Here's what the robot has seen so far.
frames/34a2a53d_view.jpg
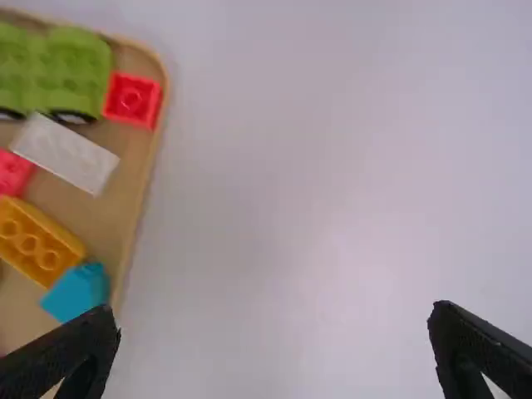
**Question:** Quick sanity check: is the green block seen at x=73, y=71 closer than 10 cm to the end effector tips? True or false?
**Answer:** false

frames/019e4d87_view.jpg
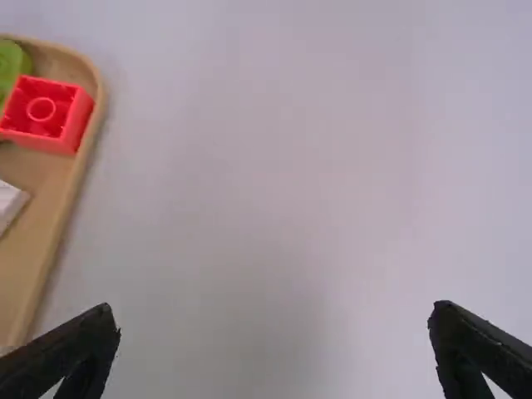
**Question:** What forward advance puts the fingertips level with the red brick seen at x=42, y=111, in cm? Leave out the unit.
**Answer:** 9.5

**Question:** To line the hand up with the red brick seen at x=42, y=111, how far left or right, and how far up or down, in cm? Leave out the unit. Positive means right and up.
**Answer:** (-11.6, 4.3)

